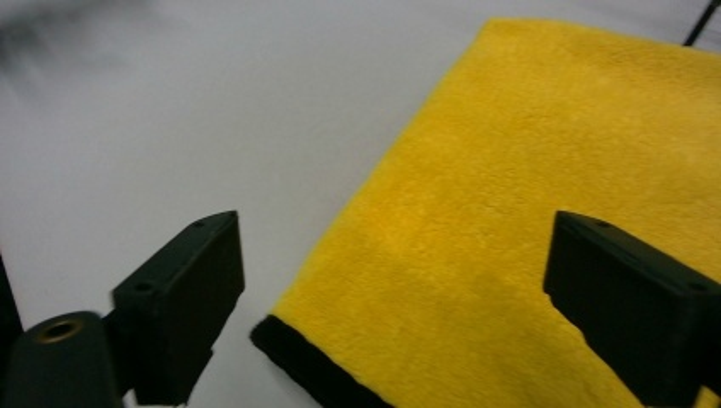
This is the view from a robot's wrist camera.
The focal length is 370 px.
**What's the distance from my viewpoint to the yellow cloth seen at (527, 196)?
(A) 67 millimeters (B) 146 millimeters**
(B)

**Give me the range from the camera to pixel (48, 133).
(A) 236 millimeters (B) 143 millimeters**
(A)

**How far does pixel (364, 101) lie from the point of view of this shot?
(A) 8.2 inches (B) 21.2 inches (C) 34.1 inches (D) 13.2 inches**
(A)

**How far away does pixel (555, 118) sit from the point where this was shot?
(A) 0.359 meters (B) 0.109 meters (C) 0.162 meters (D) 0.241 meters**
(C)

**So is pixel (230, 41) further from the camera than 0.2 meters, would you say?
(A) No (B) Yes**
(B)

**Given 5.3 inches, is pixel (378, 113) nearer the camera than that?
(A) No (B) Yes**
(A)

